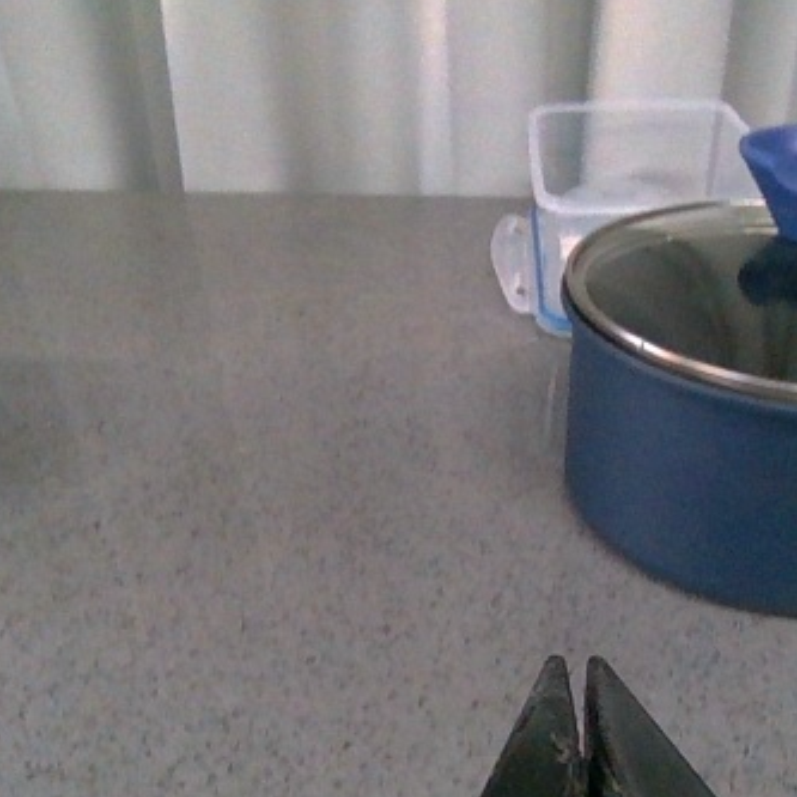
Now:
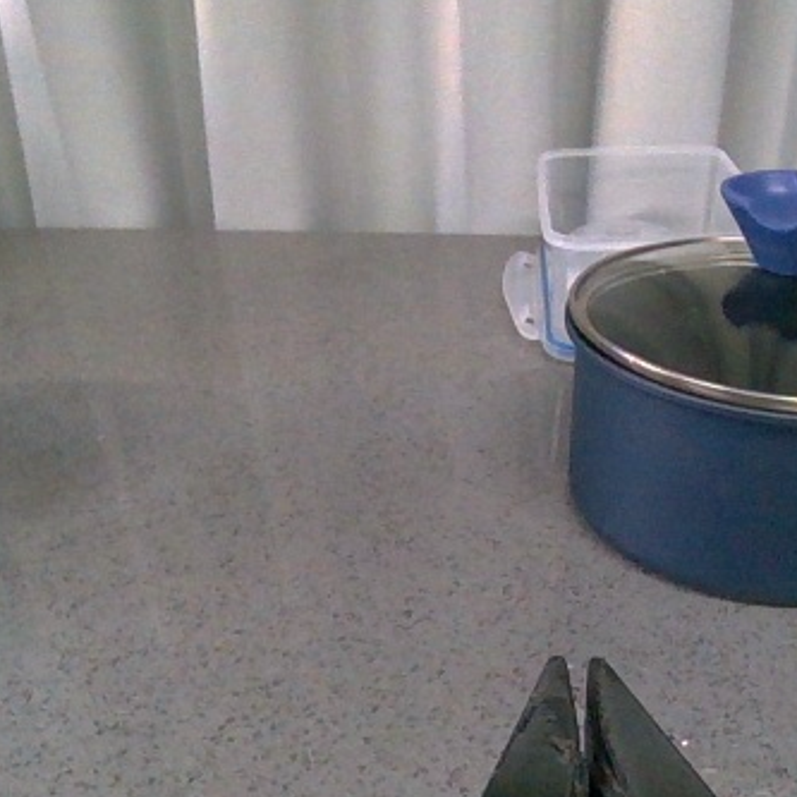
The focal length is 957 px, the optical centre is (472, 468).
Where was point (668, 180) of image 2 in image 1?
[668, 139]
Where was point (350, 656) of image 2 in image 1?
[320, 682]
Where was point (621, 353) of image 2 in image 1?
[623, 334]
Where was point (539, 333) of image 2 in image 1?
[531, 306]
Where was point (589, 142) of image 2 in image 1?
[584, 96]
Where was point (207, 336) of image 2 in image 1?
[170, 309]
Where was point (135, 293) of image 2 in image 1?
[94, 262]
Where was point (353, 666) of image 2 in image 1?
[322, 693]
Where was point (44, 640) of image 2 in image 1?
out of view
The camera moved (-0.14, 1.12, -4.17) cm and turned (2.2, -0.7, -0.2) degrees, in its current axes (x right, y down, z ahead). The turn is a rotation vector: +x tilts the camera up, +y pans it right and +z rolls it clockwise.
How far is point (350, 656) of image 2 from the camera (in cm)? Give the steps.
Match in image 1: (320, 682)
Lens distortion: small
Corrected for the turn = (320, 682) rotated by (-2.2, 0.7, 0.2) degrees = (330, 720)
Parallax in y = 720 - 656 = 64 px
Pixels from centre = 720 - 468 = 252 px
Depth = (focal length × move down - pixels from centre × move ahead) / parallax = (957 × 1.12 - 252 × (-4.17)) / 64 = (1071.84 - (-1050.84)) / 64 = 2122.68 / 64 = 33.2 cm
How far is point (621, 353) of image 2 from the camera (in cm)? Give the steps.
Match in image 1: (623, 334)
Lens distortion: small
Corrected for the turn = (623, 334) rotated by (-2.2, 0.7, 0.2) degrees = (635, 372)
Parallax in y = 372 - 353 = 19 px
Pixels from centre = 372 - 468 = -96 px
Depth = (focal length × move down - pixels from centre × move ahead) / parallax = (957 × 1.12 - (-96) × (-4.17)) / 19 = (1071.84 - 400.32) / 19 = 671.52 / 19 = 35.3 cm
